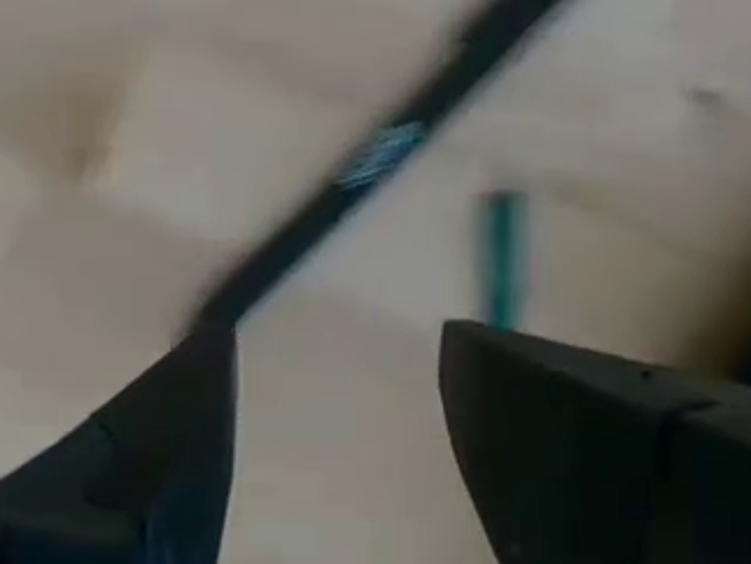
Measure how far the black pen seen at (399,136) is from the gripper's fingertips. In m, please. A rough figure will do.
0.09 m
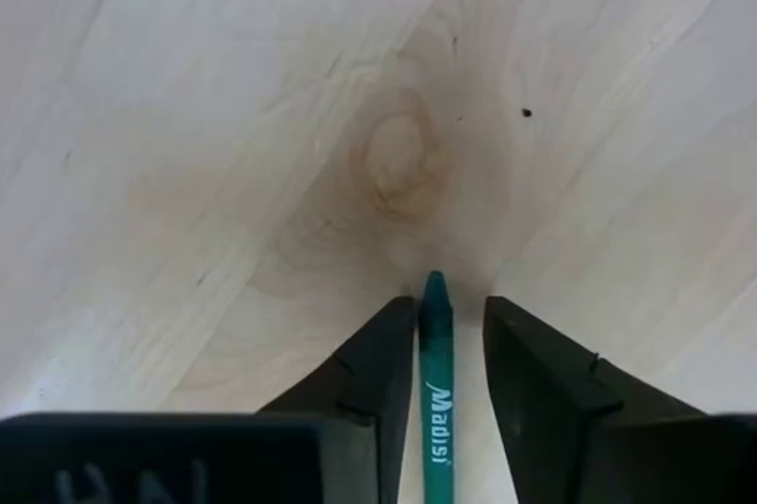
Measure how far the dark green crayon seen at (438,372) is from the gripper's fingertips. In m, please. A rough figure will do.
0.01 m
